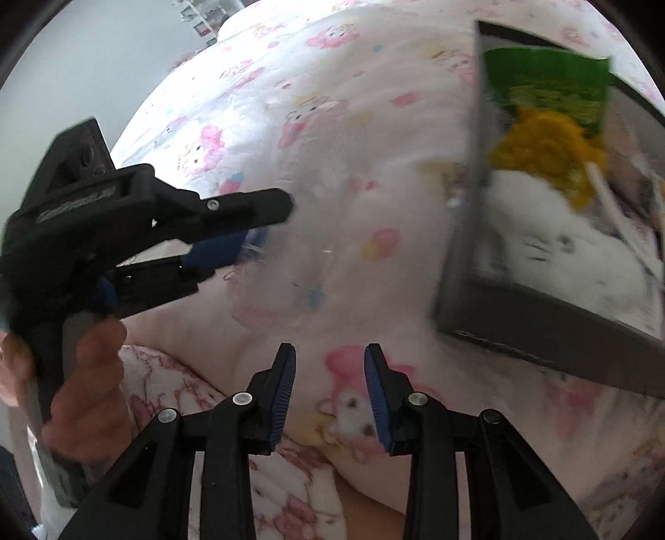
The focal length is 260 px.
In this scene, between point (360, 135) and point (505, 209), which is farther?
point (360, 135)

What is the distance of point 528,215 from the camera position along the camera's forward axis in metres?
0.074

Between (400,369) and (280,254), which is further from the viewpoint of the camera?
(280,254)

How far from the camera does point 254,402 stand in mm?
75

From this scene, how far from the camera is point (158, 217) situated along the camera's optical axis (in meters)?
0.096

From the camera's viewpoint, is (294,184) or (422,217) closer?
(422,217)

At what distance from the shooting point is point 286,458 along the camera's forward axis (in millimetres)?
138

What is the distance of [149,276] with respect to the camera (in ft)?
0.451

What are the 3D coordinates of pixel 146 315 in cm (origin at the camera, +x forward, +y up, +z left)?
(20.2, -3.3, 17.8)

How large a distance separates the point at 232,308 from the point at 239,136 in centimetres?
20.6

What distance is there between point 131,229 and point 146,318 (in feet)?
0.518

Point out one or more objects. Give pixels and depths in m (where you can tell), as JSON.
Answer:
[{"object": "white plush", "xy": [553, 241]}, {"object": "case", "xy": [287, 266], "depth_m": 0.185}, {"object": "white wall", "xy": [83, 62]}]

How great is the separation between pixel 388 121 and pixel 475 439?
9.23 inches

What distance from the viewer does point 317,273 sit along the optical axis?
176 millimetres

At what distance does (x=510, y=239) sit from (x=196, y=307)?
220 mm

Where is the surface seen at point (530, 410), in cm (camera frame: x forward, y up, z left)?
(10.2, -7.8, -12.2)

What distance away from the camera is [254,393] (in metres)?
0.082

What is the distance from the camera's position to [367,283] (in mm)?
163
